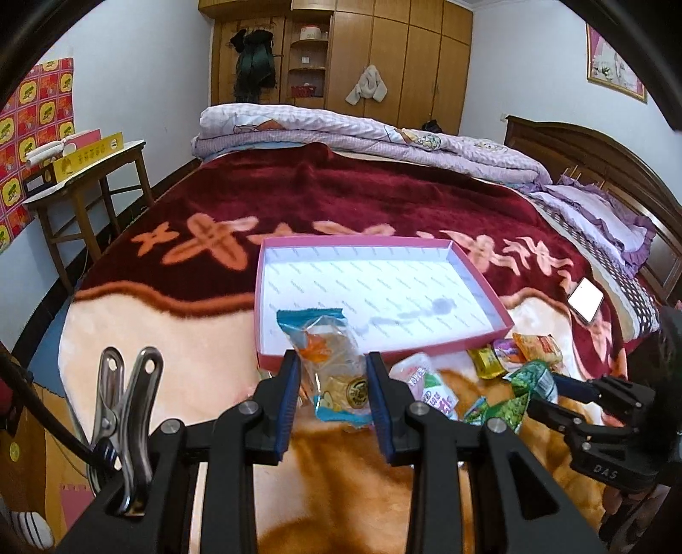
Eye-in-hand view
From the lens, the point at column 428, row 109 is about 2.29 meters away.
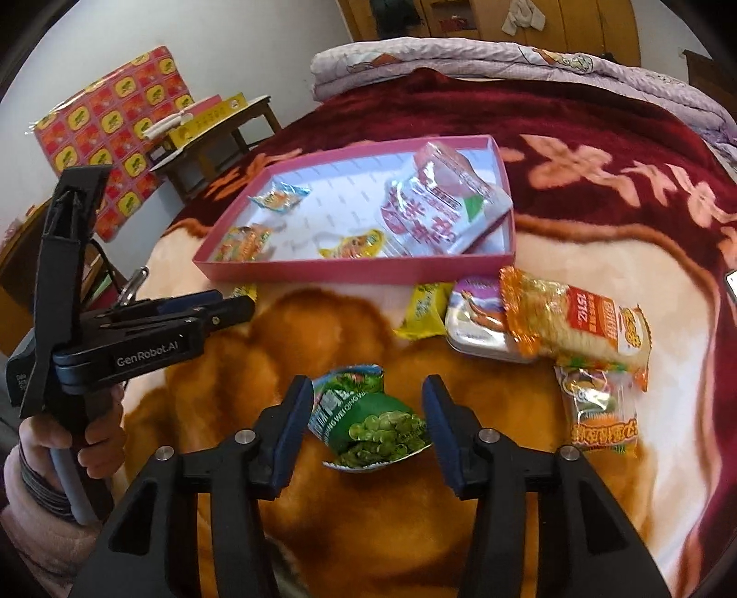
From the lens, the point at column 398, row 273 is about 0.18 meters away.
